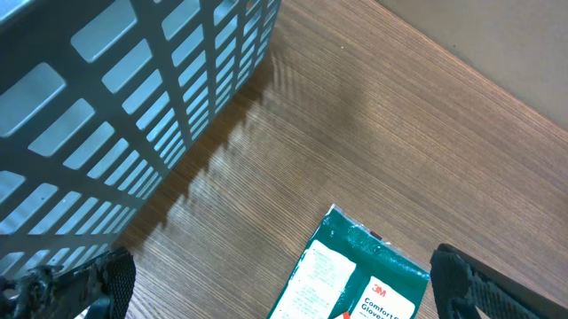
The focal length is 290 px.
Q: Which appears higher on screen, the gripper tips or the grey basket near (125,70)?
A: the grey basket near (125,70)
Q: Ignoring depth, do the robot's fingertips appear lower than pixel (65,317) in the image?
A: nope
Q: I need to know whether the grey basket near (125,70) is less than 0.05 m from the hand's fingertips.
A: nope
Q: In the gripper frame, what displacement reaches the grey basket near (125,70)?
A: left 0.071 m / up 0.052 m / forward 0.061 m
